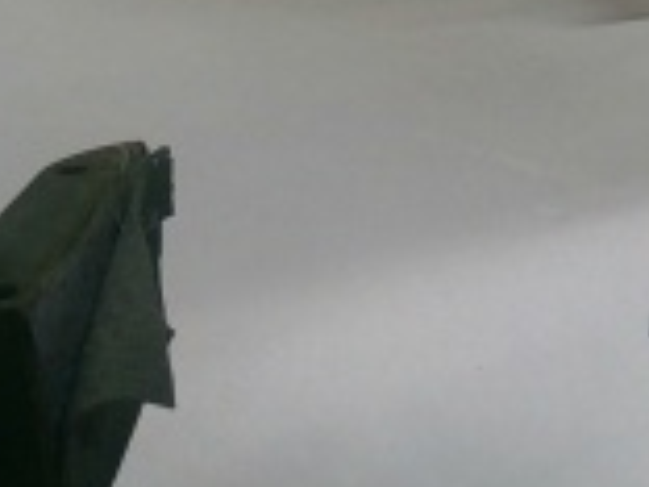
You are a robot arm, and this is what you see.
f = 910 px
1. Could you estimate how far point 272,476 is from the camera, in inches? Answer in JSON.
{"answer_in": 5.7}
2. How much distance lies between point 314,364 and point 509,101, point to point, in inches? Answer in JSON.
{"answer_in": 4.0}
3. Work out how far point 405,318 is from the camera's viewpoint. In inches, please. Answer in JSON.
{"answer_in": 6.8}
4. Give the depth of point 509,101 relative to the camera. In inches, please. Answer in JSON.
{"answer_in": 9.0}
